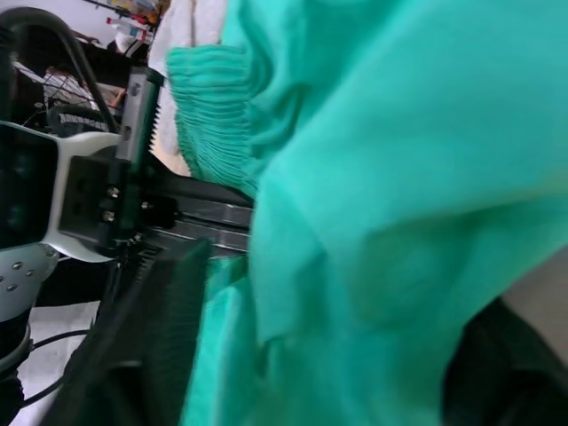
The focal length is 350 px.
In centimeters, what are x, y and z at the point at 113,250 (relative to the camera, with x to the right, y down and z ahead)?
(-7.4, 1.7, 14.9)

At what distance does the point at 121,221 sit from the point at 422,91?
4.82 inches

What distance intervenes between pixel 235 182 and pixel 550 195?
91 mm

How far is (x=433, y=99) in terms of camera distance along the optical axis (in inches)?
3.22

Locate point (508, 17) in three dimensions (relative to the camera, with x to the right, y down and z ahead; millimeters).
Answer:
(51, -44, 77)

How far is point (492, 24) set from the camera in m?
0.080

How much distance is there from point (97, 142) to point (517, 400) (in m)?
0.169

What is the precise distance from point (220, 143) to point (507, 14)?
0.087 metres

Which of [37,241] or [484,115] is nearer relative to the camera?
[484,115]

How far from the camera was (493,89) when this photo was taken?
0.080 metres

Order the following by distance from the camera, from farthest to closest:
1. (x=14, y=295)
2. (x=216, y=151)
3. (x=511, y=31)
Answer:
(x=14, y=295) > (x=216, y=151) > (x=511, y=31)

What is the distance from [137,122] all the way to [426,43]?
0.350 feet

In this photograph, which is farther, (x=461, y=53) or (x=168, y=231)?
(x=168, y=231)

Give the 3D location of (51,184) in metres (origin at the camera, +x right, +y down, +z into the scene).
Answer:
(-0.101, -0.011, 0.150)

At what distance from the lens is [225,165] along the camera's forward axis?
0.126 m

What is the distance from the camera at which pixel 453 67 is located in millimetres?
83

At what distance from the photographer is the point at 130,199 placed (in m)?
0.143

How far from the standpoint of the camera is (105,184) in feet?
0.475

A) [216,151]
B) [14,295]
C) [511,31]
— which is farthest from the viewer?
[14,295]

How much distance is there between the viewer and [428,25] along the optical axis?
8.4 centimetres

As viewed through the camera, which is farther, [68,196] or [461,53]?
[68,196]

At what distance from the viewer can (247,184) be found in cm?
12.1

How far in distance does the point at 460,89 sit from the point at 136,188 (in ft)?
0.398
